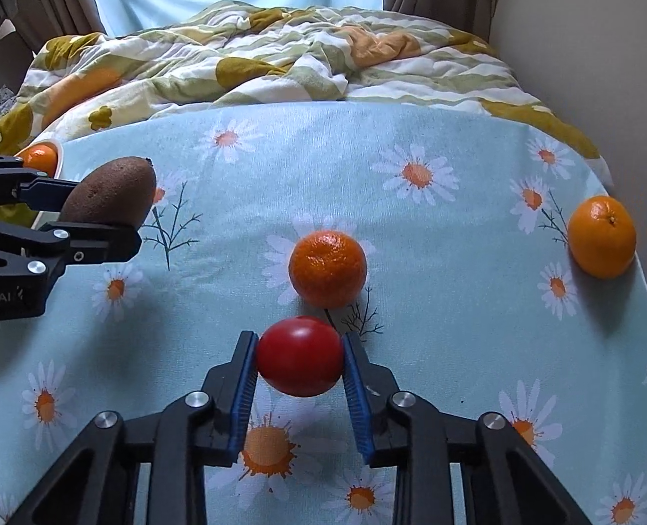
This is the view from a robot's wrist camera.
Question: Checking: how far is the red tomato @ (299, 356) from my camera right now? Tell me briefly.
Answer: Around 10.1 cm.

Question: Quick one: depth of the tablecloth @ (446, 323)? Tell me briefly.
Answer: Maybe 15.4 cm.

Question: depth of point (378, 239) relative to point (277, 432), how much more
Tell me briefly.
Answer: By about 4.9 cm.

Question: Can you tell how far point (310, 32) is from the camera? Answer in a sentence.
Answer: That's 69.2 cm.

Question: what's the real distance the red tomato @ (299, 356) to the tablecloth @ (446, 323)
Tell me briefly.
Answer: About 9.2 cm apart.

